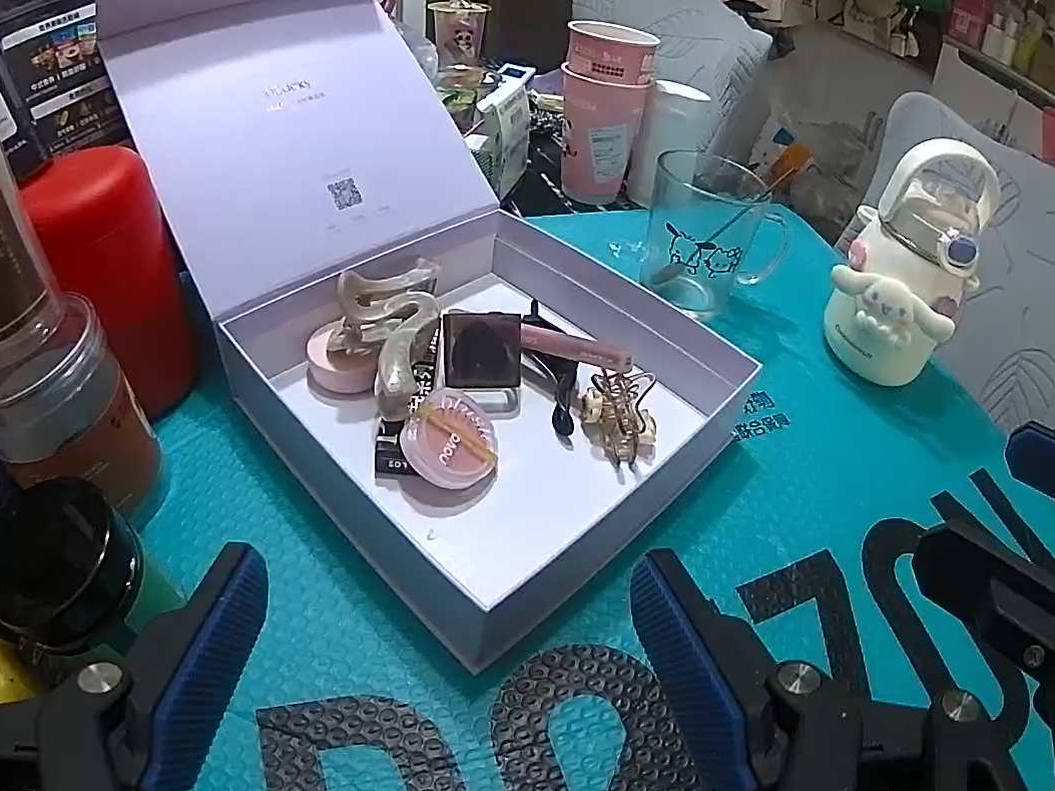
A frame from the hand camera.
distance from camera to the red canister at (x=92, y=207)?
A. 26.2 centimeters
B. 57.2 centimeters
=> A
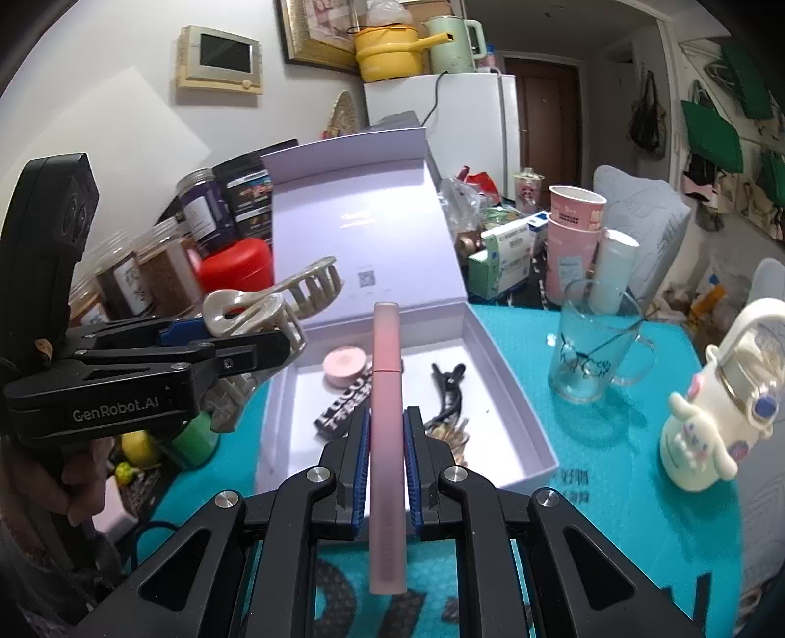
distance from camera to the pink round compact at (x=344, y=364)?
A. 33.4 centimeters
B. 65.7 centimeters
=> A
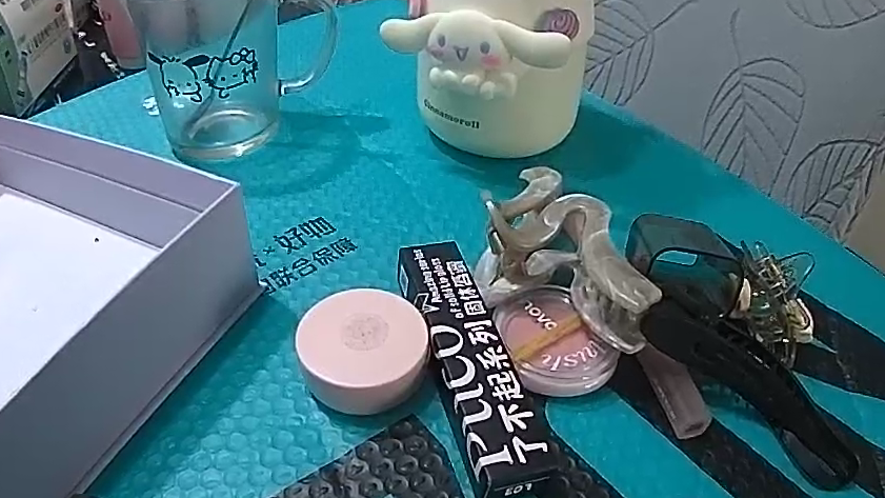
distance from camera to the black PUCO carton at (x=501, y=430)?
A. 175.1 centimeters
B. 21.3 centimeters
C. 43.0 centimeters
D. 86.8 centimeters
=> B
